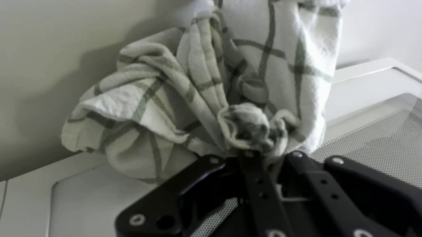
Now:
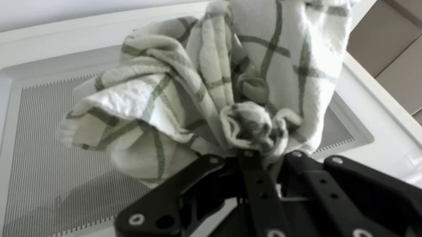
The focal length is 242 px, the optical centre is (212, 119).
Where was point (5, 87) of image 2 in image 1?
hidden
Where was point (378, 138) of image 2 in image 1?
out of view
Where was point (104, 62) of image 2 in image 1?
hidden
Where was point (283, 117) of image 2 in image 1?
moved
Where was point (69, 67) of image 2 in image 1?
hidden
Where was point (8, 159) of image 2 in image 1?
out of view
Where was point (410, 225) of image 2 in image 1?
on the gripper
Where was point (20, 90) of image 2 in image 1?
hidden
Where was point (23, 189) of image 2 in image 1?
out of view
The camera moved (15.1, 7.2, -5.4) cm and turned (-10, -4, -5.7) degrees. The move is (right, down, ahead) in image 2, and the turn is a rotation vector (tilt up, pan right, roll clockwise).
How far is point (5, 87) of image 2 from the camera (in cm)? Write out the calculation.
Match in image 1: hidden, so can't triangulate
Estimated depth ≈ 24.6 cm
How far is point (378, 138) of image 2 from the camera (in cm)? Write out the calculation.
Match in image 1: out of view, so can't triangulate
Estimated depth ≈ 21.0 cm
